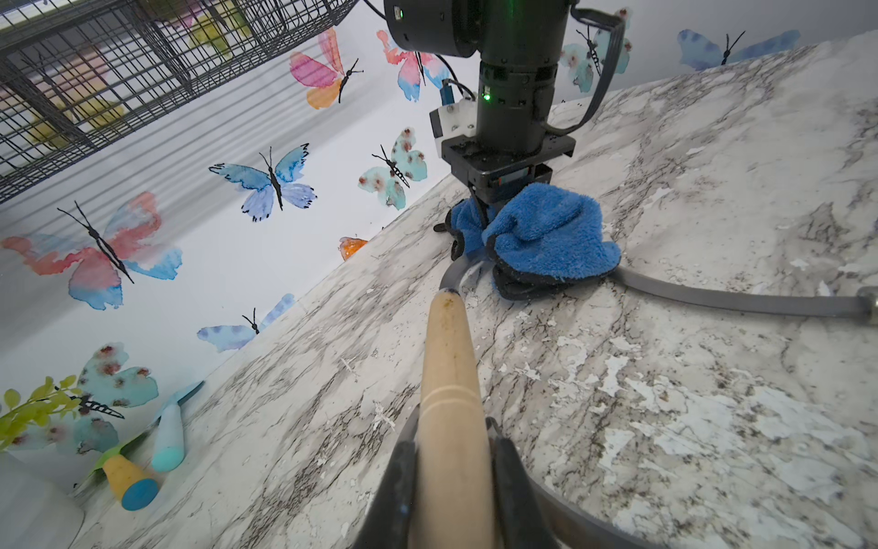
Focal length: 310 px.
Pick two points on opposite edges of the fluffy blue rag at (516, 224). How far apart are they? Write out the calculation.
Real size ~ 15.1 cm
Edges: (453, 210), (618, 248)
Apparent size = sqrt((618 - 453)**2 + (248 - 210)**2) = 169 px
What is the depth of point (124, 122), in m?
0.368
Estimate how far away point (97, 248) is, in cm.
38.8
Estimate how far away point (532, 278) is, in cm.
23.7
